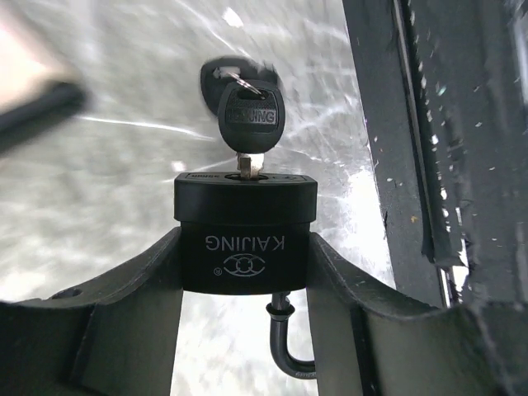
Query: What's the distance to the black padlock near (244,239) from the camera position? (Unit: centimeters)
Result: The camera is 12.6 centimeters from the black padlock near (244,239).
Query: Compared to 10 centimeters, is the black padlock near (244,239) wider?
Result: No
